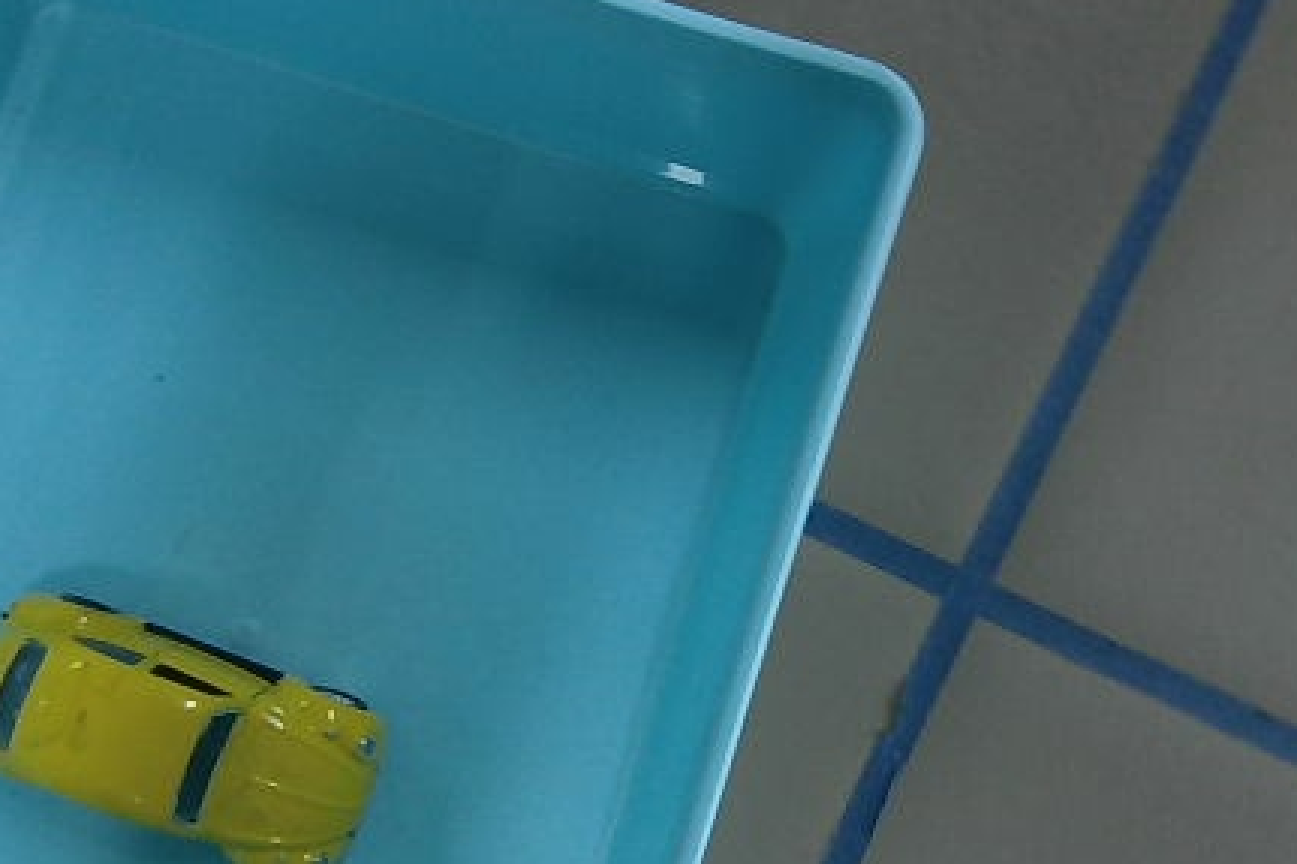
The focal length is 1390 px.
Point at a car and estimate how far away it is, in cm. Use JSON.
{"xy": [167, 730], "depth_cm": 34.0}
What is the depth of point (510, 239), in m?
0.39
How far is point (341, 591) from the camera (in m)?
0.38
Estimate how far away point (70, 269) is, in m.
0.39
